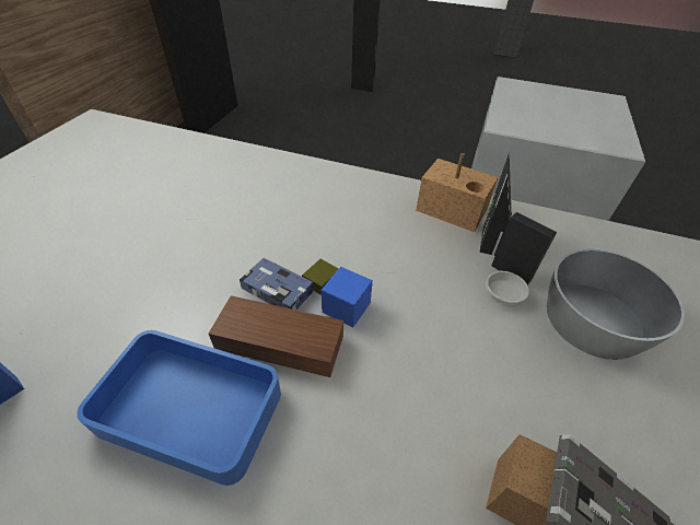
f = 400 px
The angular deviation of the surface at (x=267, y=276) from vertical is 90°.
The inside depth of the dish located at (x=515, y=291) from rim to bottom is 11 mm.
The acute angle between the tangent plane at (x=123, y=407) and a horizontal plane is 0°.
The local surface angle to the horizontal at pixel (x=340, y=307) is 90°.
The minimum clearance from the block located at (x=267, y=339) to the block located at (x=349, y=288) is 16 mm.
